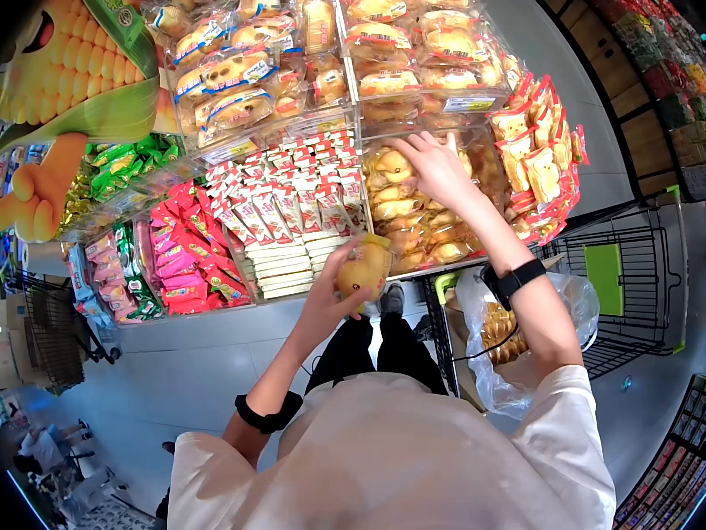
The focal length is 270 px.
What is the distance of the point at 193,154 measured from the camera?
0.309 metres

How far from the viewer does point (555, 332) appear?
0.744 ft

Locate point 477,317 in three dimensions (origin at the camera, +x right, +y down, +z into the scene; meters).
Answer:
(0.258, 0.110, 0.516)

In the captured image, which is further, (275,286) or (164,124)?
(275,286)

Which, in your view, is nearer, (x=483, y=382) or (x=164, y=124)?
(x=164, y=124)

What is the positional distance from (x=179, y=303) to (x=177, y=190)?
0.240 metres

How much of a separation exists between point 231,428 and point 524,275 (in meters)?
0.421

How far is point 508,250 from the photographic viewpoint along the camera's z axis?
0.915 ft

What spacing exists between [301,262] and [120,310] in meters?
0.506

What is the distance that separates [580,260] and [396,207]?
91.2 centimetres

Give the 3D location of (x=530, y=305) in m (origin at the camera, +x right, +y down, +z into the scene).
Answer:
(0.194, 0.044, 0.250)

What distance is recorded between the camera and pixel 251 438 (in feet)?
0.990

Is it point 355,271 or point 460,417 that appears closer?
point 460,417

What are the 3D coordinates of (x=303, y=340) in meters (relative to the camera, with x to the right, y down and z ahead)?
(-0.061, 0.092, 0.321)

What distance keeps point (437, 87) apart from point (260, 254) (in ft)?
1.300

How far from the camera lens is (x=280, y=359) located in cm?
32.2

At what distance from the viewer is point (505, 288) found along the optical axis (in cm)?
28.0

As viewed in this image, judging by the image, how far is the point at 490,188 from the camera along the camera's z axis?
458mm

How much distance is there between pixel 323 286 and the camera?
33.0cm

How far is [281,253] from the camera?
0.472 m

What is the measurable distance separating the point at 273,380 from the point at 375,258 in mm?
207
